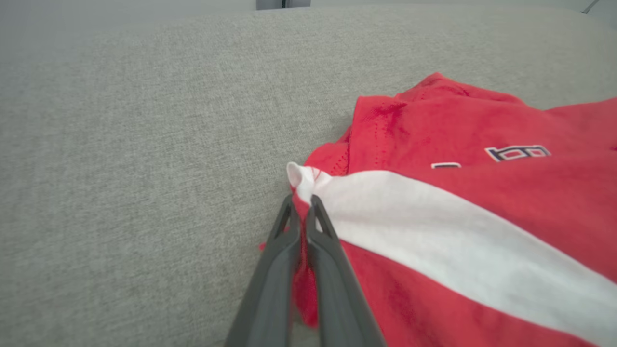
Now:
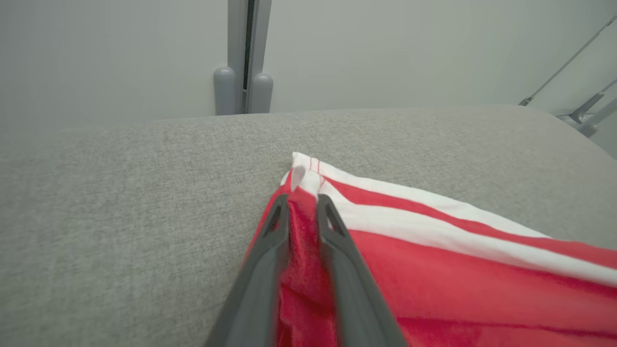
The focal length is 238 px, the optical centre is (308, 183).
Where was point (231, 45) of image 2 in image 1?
out of view
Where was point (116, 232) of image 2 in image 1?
[249, 55]
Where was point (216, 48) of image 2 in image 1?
out of view
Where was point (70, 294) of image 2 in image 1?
[235, 77]
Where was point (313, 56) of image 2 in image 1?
out of view
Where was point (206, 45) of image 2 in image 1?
out of view
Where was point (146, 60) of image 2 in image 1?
out of view
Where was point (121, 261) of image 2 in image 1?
[257, 66]
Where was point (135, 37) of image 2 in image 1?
out of view
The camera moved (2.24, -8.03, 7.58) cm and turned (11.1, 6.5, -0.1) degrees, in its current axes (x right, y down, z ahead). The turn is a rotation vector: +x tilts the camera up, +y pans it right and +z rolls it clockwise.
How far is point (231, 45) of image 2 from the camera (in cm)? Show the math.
In image 1: out of view, so can't triangulate
Depth by eye ≈ 40.1 cm
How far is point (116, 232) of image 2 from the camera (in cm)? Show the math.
In image 1: (249, 55)
Lens distortion: small
Corrected for the turn = (249, 55) rotated by (-11.1, -6.5, 0.1) degrees = (226, 106)
Disparity in y = 106 − 232 = -126 px
Pixels from centre = 106 − 183 = -77 px
Depth = (focal length × move down − pixels from centre × move ahead) / disparity = (238 × (-8.03) − (-77) × 7.58) / (-126) = (-1911.14 − (-583.66)) / (-126) = -1327.48 / (-126) = 10.5 cm
